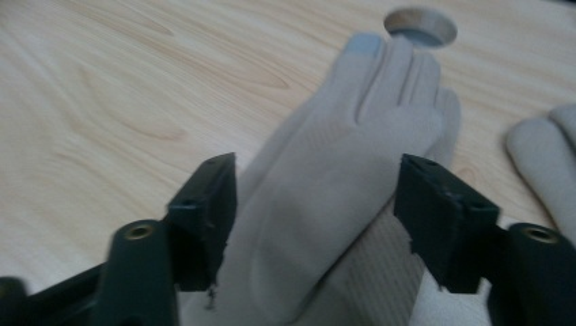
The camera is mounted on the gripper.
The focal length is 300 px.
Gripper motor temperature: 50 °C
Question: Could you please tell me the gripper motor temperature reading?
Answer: 50 °C

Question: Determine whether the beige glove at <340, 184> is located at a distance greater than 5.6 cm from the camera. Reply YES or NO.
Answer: YES

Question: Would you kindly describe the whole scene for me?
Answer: A pale greyish-beige glove with a blue patch on one fingertip lies on a light wood-grain surface, with part of a similar item at the right edge. The dark jaws of a gripper reach in from the bottom, and there is a round hole in the surface near the top.

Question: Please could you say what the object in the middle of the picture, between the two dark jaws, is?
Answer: A pale fabric glove

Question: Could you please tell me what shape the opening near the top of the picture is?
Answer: The opening is round.

